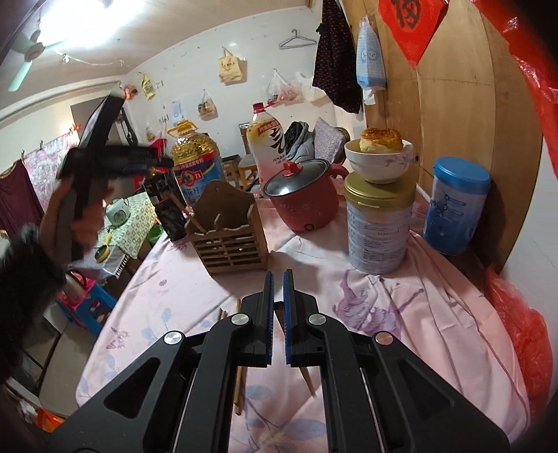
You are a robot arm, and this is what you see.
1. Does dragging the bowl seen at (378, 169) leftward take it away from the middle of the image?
no
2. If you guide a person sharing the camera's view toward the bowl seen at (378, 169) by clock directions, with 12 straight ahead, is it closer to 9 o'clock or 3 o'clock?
3 o'clock
